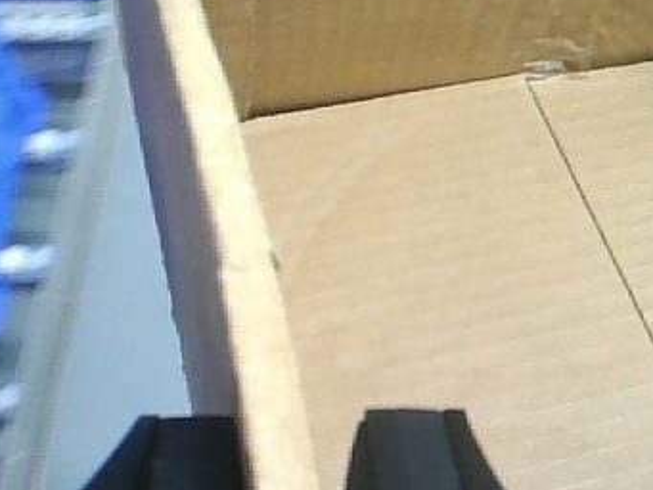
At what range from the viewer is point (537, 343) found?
31.7 cm

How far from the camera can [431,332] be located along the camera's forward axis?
1.033ft

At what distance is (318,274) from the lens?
32.2 centimetres

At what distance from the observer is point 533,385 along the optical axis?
30.9 cm

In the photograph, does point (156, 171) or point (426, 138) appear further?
point (426, 138)

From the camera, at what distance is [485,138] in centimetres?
35.8

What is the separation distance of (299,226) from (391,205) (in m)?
0.035

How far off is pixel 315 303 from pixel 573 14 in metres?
0.143

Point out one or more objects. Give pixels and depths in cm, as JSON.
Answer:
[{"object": "carton", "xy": [556, 362], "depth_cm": 31.5}]

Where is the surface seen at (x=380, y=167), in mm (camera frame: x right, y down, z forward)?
(20, -28, 346)

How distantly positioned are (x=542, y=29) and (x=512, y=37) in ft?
0.038

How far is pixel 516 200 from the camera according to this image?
34.7 cm

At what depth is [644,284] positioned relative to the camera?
1.096 feet

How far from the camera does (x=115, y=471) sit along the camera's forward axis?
0.093m

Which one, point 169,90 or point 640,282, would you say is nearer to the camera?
point 169,90

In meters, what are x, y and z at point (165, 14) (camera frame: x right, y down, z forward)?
(-0.018, -0.026, 0.104)
